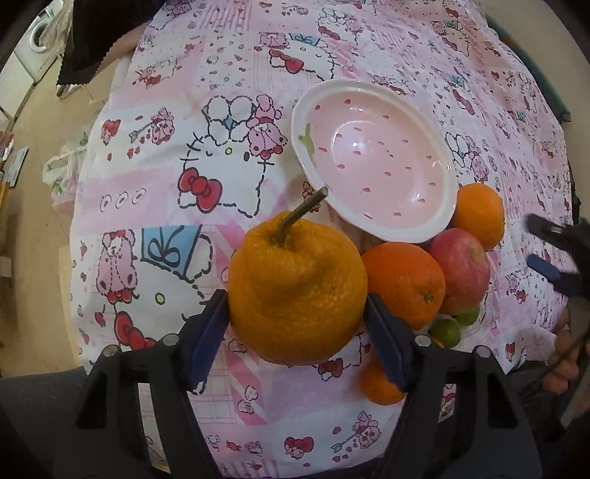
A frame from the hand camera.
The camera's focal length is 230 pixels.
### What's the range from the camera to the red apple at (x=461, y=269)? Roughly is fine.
~0.15 m

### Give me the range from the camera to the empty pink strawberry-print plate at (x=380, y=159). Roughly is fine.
~0.23 m

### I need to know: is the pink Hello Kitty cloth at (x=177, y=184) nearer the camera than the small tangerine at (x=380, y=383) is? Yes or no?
no

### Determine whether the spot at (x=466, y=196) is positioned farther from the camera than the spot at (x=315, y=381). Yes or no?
yes

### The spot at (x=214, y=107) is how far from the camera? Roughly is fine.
~0.20 m

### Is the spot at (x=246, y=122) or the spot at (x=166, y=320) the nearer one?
the spot at (x=166, y=320)

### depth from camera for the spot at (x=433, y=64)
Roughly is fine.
~0.30 m

